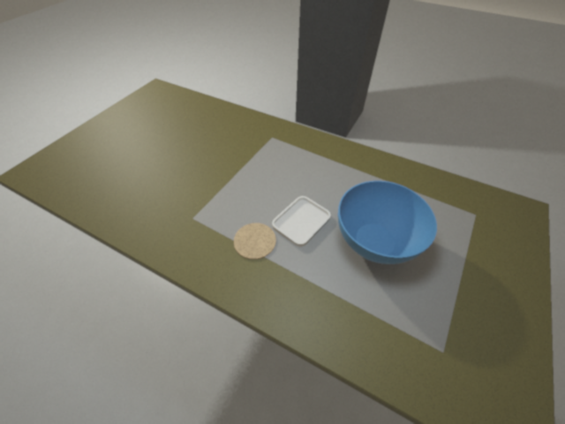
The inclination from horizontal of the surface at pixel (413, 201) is 79°.
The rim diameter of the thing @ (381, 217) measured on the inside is 7.7 inches.
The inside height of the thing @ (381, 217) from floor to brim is 3.7 inches.
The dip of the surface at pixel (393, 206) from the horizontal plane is 58°.
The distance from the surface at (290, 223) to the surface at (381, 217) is 8.7 inches.
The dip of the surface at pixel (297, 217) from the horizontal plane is 0°.
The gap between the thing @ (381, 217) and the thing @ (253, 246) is 5.9 inches.
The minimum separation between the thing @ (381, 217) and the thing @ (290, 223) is 1.8 inches.
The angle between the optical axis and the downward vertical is 38°.
